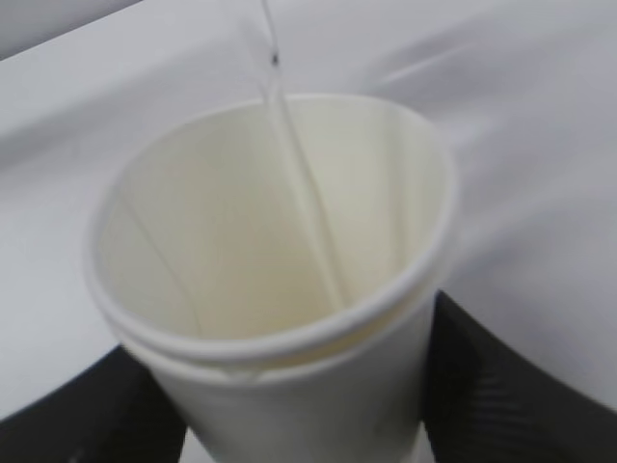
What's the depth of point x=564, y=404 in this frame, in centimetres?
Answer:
Roughly 7.2 cm.
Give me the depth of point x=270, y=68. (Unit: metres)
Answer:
Point x=270, y=68 sits about 0.375 m away.
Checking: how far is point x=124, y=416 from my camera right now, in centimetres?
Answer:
Approximately 7.6 cm.
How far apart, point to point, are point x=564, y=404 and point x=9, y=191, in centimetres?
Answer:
I'd say 38.3 cm.
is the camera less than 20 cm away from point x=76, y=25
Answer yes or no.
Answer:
no
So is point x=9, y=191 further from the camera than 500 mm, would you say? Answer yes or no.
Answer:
no
